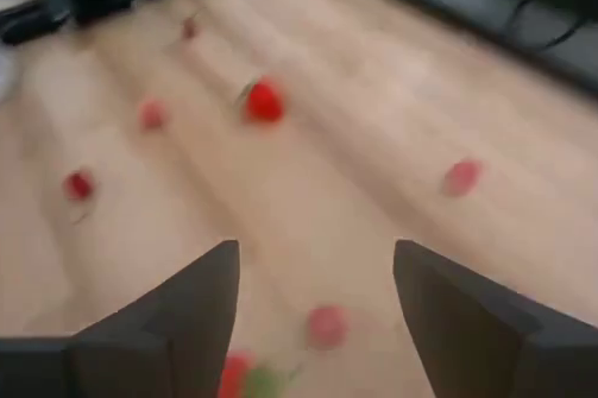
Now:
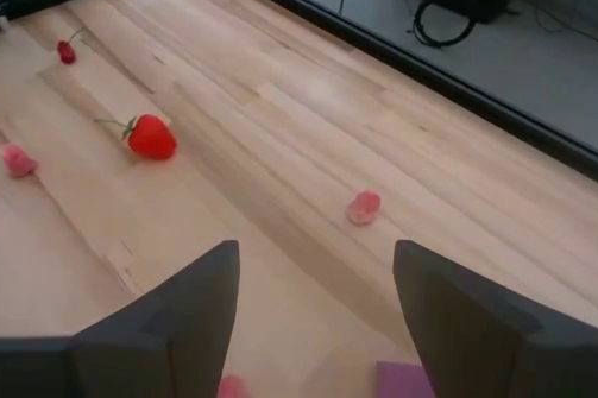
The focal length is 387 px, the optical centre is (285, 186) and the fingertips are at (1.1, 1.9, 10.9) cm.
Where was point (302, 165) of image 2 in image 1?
[401, 134]
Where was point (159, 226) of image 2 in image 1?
[268, 178]
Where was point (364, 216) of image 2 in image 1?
[460, 184]
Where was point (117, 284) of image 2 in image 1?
[234, 222]
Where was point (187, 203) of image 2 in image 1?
[293, 161]
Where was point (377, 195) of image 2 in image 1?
[475, 164]
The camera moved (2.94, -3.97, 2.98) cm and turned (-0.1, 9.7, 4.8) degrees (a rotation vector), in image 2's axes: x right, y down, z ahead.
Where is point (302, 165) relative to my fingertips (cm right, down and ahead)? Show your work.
Same point in image 1: (401, 134)
Lens distortion: small
With the camera's turn undone = (401, 134) rotated by (0.1, -9.7, -4.8) degrees = (328, 129)
Parallax in y = 129 - 165 = -36 px
Pixels from centre = 129 - 186 = -57 px
Depth = (focal length * move down - pixels from centre * move ahead) / parallax = (387 * (-3.97) - (-57) * 2.98) / (-36) = (-1536.39 - (-169.86)) / (-36) = -1366.53 / (-36) = 38.0 cm
Right of the camera = (x - centre x) * depth / focal length = (302 - 285) * 38.0 / 387 = 1.7 cm
Down from the camera = (y - centre y) * depth / focal length = (165 - 186) * 38.0 / 387 = -2.1 cm
Offset = (right, down, depth) - fingertips = (1.7, -2.1, 38.0) - (1.1, 1.9, 10.9) = (0.6, -4.0, 27.1) cm
Would closing now pinch that exact spot? no
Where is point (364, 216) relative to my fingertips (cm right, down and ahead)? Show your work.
Same point in image 1: (460, 184)
Lens distortion: small
With the camera's turn undone = (460, 184) rotated by (0.1, -9.7, -4.8) degrees = (385, 172)
Parallax in y = 172 - 216 = -44 px
Pixels from centre = 172 - 186 = -14 px
Depth = (focal length * move down - pixels from centre * move ahead) / parallax = (387 * (-3.97) - (-14) * 2.98) / (-44) = (-1536.39 - (-41.72)) / (-44) = -1494.67 / (-44) = 34.0 cm
Right of the camera = (x - centre x) * depth / focal length = (364 - 285) * 34.0 / 387 = 6.9 cm
Down from the camera = (y - centre y) * depth / focal length = (216 - 186) * 34.0 / 387 = 2.6 cm
Offset = (right, down, depth) - fingertips = (6.9, 2.6, 34.0) - (1.1, 1.9, 10.9) = (5.8, 0.7, 23.1) cm
Would closing now pinch that exact spot? no
